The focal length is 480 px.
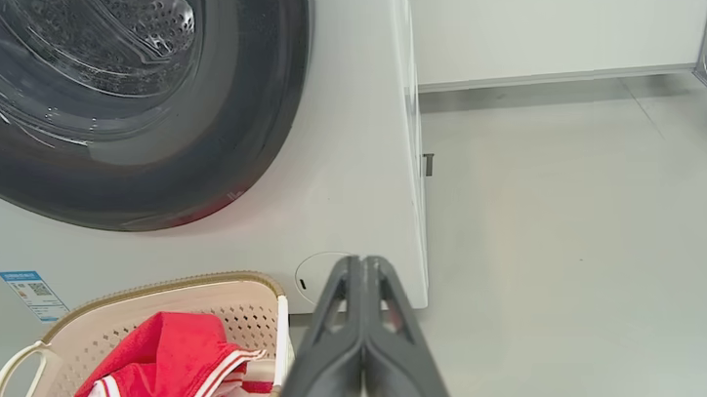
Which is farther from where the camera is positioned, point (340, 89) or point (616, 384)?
point (616, 384)

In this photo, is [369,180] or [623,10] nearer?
[369,180]

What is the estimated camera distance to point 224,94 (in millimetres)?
420

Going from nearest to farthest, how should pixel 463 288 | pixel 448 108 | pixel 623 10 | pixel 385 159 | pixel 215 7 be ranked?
pixel 215 7, pixel 385 159, pixel 463 288, pixel 623 10, pixel 448 108

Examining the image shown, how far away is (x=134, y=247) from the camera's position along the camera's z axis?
55.9 centimetres

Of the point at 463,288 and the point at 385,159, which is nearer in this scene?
the point at 385,159

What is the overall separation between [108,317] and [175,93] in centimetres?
26.8

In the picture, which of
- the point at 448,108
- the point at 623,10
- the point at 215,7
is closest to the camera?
the point at 215,7

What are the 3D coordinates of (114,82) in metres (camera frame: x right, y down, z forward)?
(-0.242, -0.117, 0.497)

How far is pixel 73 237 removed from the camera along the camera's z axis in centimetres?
55.8

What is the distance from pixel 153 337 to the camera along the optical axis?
1.645ft

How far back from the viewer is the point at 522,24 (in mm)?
948

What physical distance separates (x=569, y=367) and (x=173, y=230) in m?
0.480

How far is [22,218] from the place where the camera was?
55.0 cm

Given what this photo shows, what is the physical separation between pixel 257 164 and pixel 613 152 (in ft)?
2.336

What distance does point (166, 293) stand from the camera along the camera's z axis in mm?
531

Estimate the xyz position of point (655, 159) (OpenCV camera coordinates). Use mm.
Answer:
(518, -66, 843)

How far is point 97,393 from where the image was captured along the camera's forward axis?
1.505 feet

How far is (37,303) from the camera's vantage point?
0.641 m

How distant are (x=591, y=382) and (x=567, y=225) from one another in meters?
0.282

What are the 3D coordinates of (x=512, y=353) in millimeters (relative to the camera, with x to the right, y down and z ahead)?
(190, 185, 559)

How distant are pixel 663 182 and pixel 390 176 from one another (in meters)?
0.556

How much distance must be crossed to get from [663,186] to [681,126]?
0.212 m
